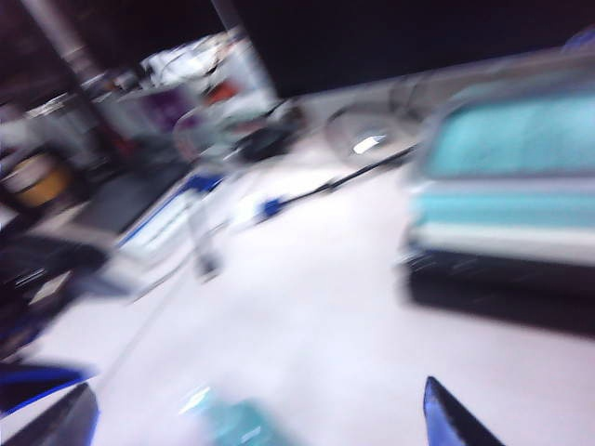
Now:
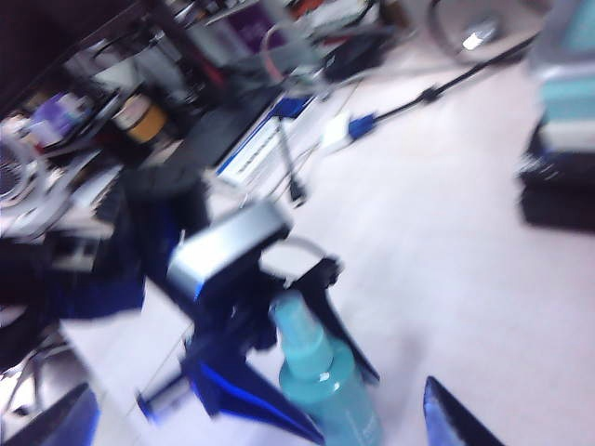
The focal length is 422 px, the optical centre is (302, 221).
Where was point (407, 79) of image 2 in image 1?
[308, 170]
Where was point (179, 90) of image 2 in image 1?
[86, 156]
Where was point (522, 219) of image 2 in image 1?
[402, 300]
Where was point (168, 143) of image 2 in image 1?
[64, 208]
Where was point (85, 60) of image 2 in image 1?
out of view
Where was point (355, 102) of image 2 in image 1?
[261, 187]
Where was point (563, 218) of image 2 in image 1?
[432, 301]
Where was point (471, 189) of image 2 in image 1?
[362, 272]
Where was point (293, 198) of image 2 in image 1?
[202, 273]
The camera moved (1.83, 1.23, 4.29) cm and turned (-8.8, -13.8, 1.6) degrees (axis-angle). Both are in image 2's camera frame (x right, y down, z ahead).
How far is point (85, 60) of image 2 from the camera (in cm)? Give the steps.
Match in image 1: out of view, so can't triangulate
Depth ≈ 116.3 cm
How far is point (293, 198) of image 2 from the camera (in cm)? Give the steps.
Match in image 1: (202, 273)
Lens distortion: small
Without the rotation = (202, 273) rotated by (8.8, 13.8, -1.6) degrees = (307, 208)
Parallax in x = 307 - 293 = 14 px
Pixels from centre = 307 - 302 = 5 px
Depth = (focal length × move right - pixels from centre × move ahead) / parallax = (422 × 1.83 - 5 × 4.29) / 14 = (772.26 - 21.45) / 14 = 750.81 / 14 = 53.6 cm
